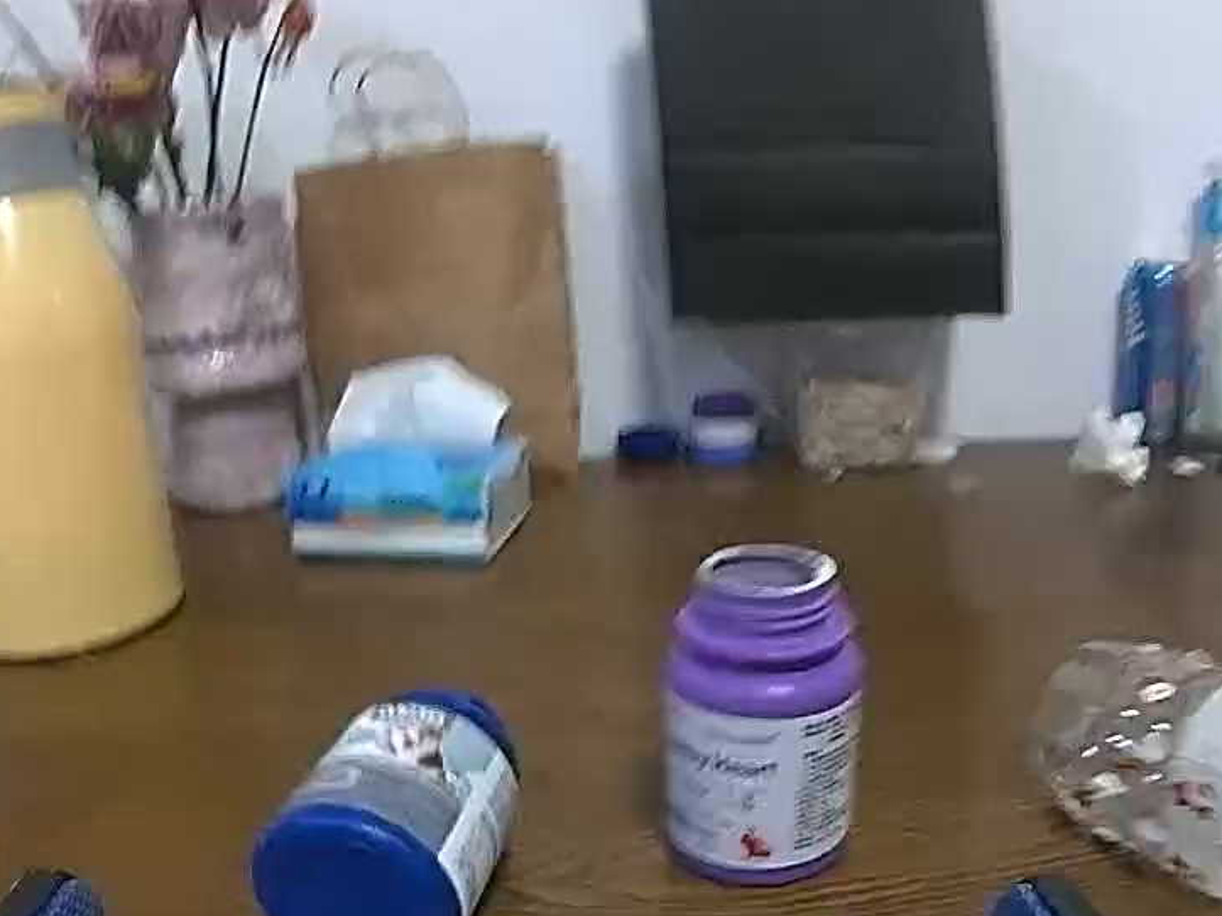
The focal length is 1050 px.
> Using the blue-capped jar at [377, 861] as the anchor, say whether the purple bottle is right or left of it in the image.
Options: right | left
right
> In the picture, does the path from the blue-capped jar to the purple bottle go down or up?
Options: up | down
up
> Compared with 30 mm, is the purple bottle narrower?
Options: No | Yes
No
